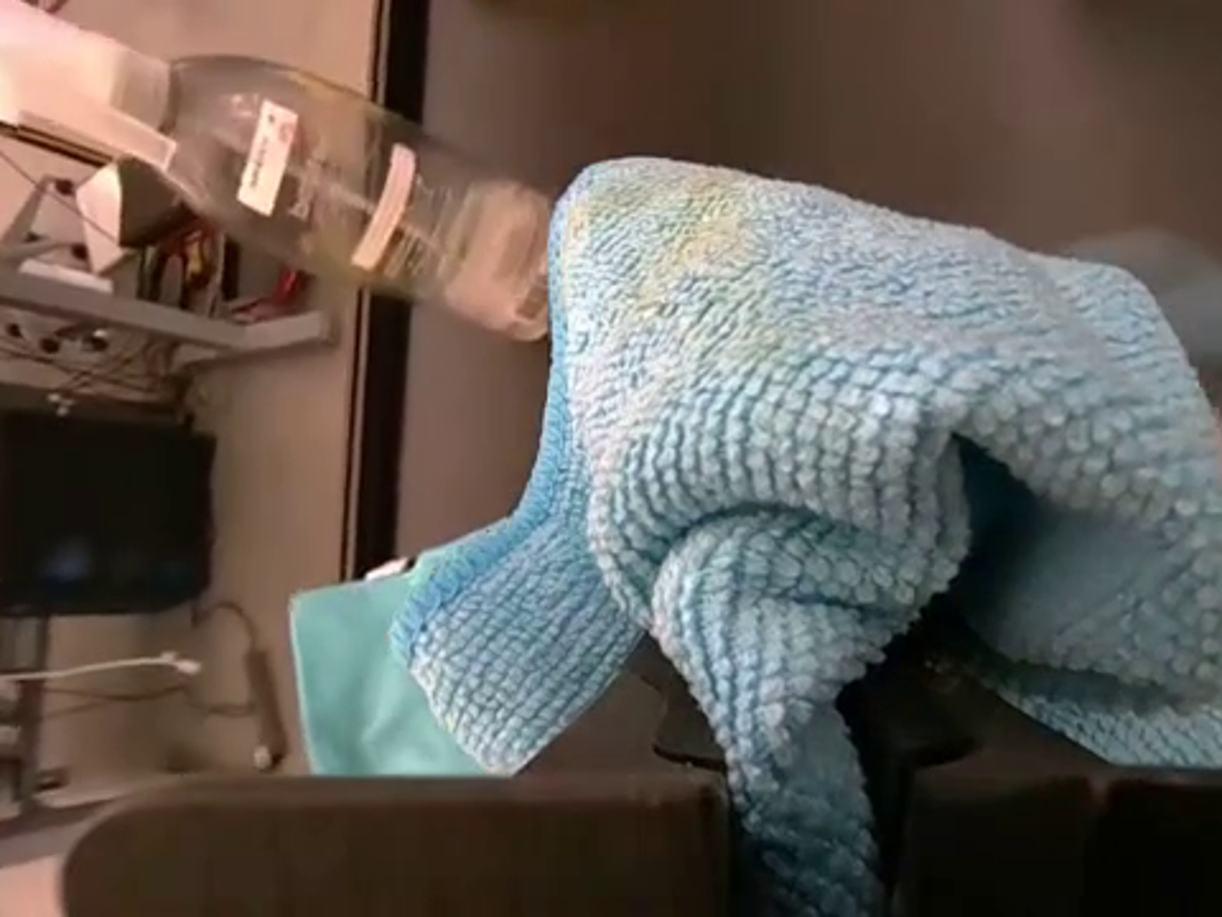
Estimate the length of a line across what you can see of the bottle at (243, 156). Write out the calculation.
True size ≈ 6.6 cm
Edge pixels: (214, 221), (284, 66)
Apparent size = √((284 − 214)² + (221 − 66)²) = 170 px
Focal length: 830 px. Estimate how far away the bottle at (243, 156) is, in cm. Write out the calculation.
Distance = focal length × true size / apparent size = 830 × 6.6 / 170 = 32.2 cm
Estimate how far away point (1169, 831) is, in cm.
3.5
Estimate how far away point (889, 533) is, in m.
0.073
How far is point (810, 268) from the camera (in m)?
0.084
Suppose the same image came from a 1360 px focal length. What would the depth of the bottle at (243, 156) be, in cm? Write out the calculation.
Distance = focal length × true size / apparent size = 1360 × 6.6 / 170 = 52.8 cm
